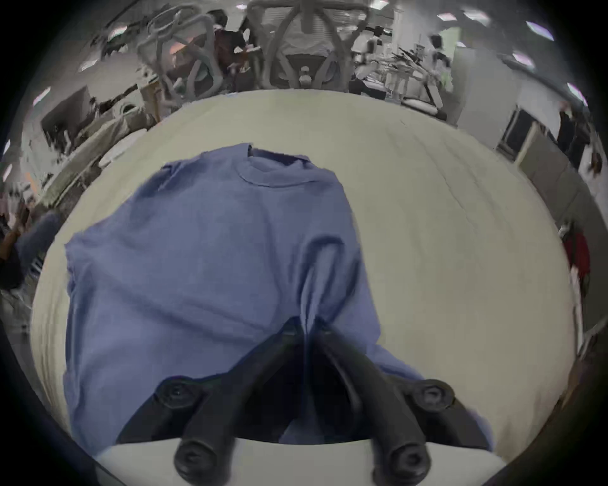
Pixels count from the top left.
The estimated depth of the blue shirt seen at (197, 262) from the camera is 0.14 meters.
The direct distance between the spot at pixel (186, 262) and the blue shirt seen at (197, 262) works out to 0.01 meters.
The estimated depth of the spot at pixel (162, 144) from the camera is 0.32 meters.
